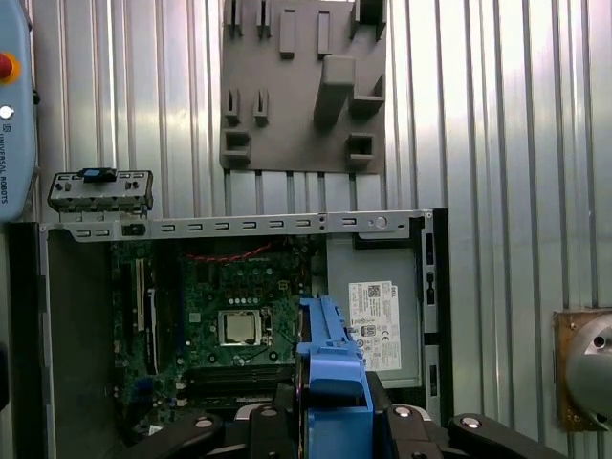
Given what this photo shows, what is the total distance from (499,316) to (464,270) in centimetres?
7.7

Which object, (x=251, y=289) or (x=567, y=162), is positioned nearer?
(x=251, y=289)

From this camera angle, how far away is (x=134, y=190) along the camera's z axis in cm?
34.3

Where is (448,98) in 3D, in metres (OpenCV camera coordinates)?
(0.185, -0.178, 0.490)

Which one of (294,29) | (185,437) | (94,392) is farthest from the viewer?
(294,29)

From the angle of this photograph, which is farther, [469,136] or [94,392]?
[469,136]

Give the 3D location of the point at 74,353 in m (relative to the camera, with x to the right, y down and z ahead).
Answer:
(-0.219, 0.112, 0.353)

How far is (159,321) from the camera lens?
0.394 metres

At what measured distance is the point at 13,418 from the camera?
11.83 inches

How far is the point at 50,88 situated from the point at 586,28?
2.299 feet

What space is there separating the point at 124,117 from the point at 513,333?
0.573m

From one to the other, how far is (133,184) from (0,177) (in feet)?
0.693

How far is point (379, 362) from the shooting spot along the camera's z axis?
32.6 centimetres

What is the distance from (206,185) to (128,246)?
119 millimetres

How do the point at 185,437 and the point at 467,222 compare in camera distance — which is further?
the point at 467,222

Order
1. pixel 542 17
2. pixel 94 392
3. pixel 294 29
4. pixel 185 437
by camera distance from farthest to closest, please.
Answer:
pixel 542 17, pixel 294 29, pixel 94 392, pixel 185 437

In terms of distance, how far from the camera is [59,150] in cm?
47.1

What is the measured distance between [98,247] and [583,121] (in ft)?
2.071

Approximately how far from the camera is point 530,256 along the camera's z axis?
0.494 meters

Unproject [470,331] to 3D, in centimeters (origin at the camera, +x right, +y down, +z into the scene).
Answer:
(21.5, 12.7, 49.1)

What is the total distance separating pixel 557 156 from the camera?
1.626ft

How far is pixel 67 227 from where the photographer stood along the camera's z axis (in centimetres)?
30.3

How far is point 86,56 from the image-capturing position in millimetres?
472
